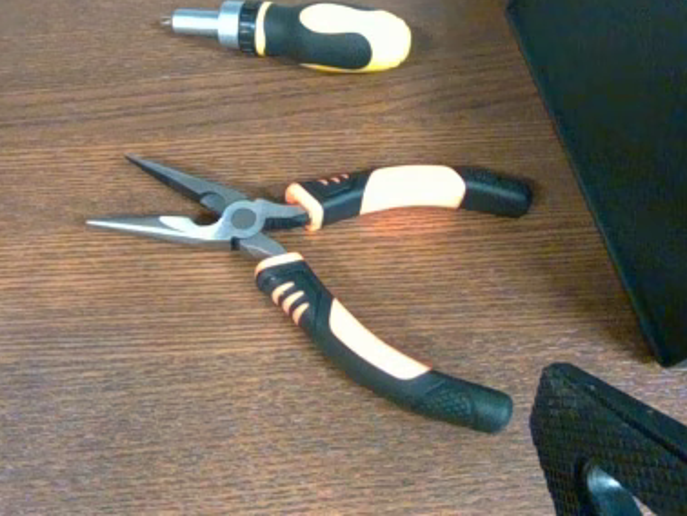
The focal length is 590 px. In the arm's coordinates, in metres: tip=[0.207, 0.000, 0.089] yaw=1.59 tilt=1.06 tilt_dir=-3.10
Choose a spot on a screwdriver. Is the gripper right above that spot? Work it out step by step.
Screwdriver: pixel (340, 37)
Spot straight below the gripper: (268, 489)
Gap right in the image ≈ 0.031 m
Gap up in the image ≈ 0.170 m
Image right, in the arm's axes = (cos(yaw), sin(yaw)) = (cos(1.59), sin(1.59)) = (-0.019, 1.000)
Image up, in the arm's axes = (-sin(yaw), cos(yaw)) = (-1.000, -0.019)
Move = gap right · image right + gap up · image up = 0.031 · (-0.019, 1.000) + 0.170 · (-1.000, -0.019) = (-0.171, 0.028) m
Target = tip + move = (0.207, 0.000) + (-0.171, 0.028) = (0.036, 0.028) m
Length of the move = √((-0.171)² + 0.028²) = 0.173 m
Lined up (within 0.02 m)? 0.173 ≥ 0.02, so no
